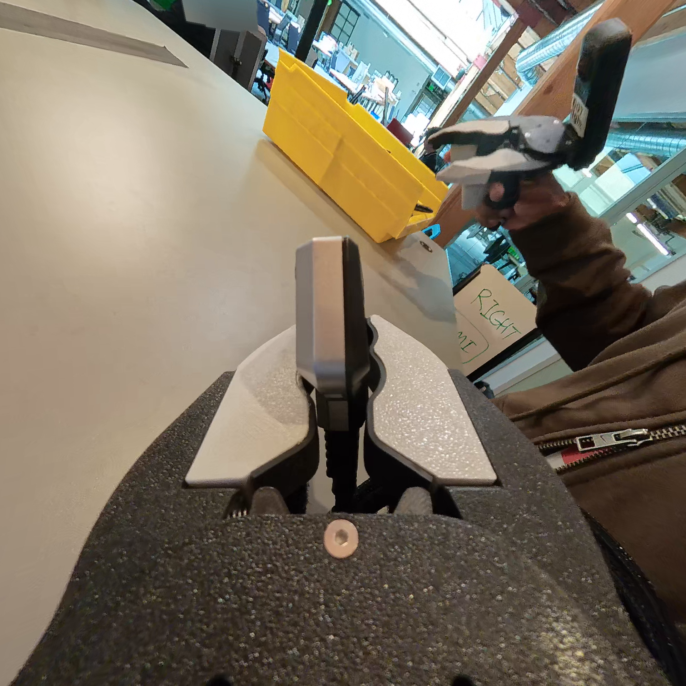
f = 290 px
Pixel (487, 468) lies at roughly 6.5 centimetres from the camera.
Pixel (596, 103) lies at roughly 27.7 centimetres from the camera.
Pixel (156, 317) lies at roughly 17.4 centimetres from the camera.
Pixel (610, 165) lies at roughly 378.8 centimetres from the camera.
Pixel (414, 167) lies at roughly 55.4 centimetres from the camera.
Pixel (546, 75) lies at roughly 132.4 centimetres from the camera.
